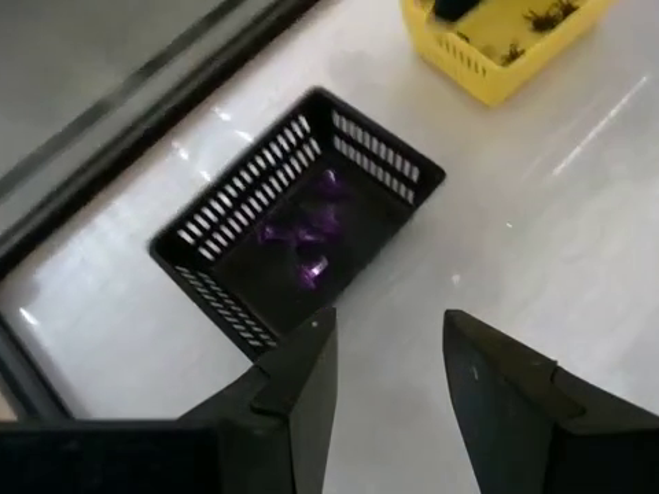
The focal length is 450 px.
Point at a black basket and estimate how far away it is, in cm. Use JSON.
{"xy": [245, 275], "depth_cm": 31.0}
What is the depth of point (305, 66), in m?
0.376
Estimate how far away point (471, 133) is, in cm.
33.3
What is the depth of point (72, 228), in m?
0.348
